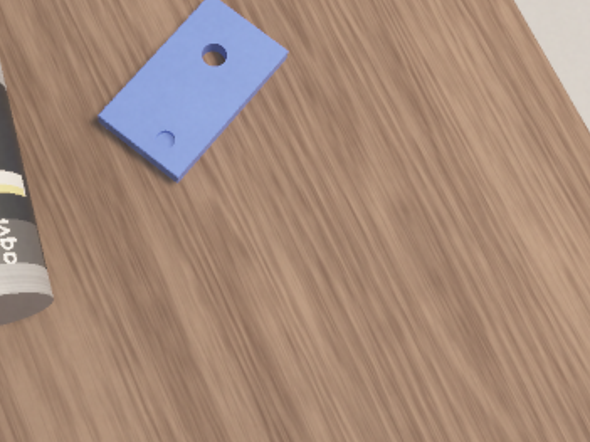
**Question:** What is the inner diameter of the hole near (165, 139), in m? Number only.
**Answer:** 0.011

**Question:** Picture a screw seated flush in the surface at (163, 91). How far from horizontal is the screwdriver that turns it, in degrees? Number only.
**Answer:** 90

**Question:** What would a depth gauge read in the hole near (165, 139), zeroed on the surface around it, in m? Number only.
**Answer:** 0.003

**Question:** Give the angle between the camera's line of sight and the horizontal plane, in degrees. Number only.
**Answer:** 71

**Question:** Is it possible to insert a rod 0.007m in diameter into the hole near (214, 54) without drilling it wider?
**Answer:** yes

